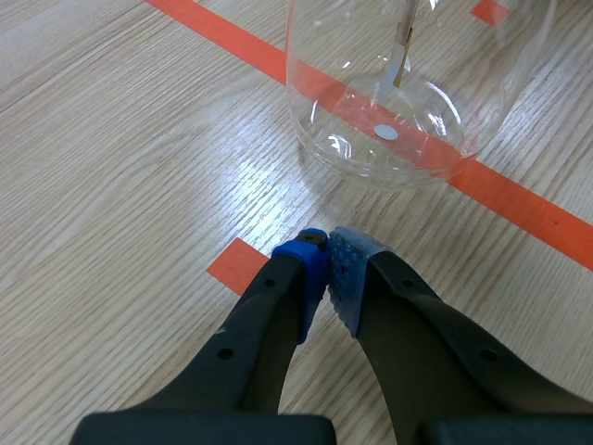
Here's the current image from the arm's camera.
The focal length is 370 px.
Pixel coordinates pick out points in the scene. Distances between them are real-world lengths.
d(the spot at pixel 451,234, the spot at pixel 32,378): 17.8 centimeters
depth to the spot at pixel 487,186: 16.5 centimeters
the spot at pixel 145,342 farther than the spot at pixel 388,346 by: 5.0 centimeters
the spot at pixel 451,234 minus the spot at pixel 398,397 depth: 6.6 centimeters
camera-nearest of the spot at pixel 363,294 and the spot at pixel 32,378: the spot at pixel 363,294
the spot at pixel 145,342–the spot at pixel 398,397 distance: 10.0 centimeters
